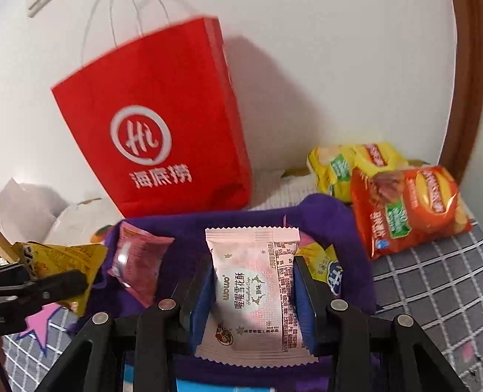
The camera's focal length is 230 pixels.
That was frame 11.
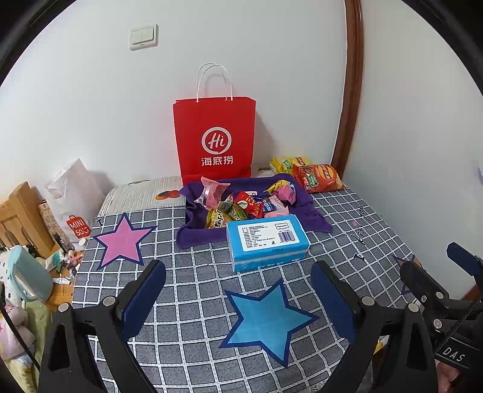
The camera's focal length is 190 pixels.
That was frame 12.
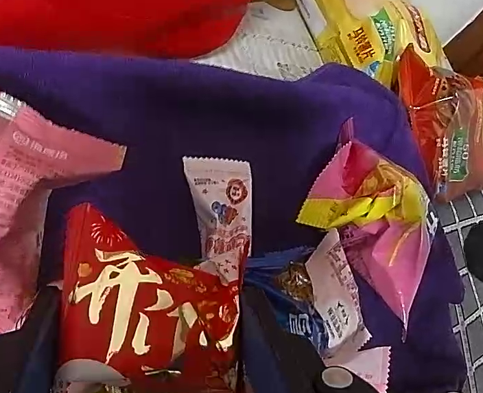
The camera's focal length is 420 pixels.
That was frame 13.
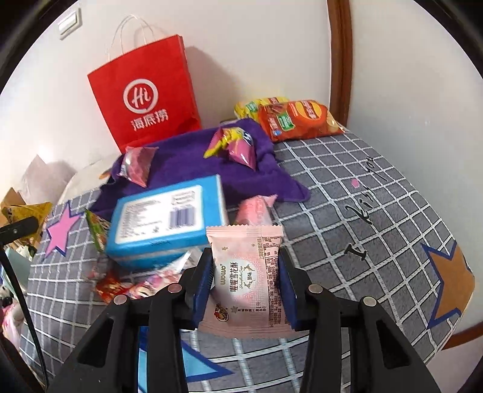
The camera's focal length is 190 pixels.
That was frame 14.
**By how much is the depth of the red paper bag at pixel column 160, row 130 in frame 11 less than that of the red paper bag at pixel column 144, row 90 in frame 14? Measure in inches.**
2.2

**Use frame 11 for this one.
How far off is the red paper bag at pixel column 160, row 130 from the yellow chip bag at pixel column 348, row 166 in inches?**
10.0

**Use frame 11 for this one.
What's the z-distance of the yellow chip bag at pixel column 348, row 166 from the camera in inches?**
11.7

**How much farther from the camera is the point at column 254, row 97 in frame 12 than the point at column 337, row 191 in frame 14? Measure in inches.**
11.3

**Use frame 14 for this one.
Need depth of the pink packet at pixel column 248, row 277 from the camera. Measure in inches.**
4.0

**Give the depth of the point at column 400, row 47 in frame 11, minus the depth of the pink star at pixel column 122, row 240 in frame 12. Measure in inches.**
-5.5

